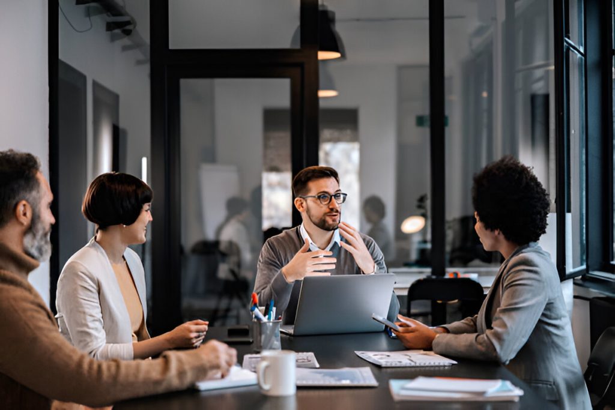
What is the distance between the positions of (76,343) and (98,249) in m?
0.35

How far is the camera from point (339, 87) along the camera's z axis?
24.1 ft

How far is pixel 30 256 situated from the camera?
68.1 inches

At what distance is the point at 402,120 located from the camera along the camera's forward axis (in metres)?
7.30

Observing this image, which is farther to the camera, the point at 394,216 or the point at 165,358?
the point at 394,216

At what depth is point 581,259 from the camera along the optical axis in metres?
4.45

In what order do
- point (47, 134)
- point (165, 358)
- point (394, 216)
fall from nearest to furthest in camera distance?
1. point (165, 358)
2. point (47, 134)
3. point (394, 216)

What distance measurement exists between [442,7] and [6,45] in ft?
9.20

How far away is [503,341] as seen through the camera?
2062mm

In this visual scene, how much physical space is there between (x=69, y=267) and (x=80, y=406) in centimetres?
50

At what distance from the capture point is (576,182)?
14.4 feet

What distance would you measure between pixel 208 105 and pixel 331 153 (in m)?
2.73

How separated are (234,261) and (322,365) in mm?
2802

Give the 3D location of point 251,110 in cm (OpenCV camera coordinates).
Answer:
(-39, -66, 488)

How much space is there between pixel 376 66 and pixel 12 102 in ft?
13.2

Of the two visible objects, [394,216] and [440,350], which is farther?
[394,216]

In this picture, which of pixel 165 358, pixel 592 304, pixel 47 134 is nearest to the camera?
pixel 165 358

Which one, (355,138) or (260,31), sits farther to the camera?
(355,138)

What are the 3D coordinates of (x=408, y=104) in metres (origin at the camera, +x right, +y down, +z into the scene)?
(1.05, -1.05, 7.25)

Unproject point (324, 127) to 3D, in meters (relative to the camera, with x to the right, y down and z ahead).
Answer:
(0.18, -0.81, 7.34)

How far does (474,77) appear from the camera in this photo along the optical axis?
6777 millimetres

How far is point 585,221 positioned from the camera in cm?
453

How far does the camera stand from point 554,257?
4.45m
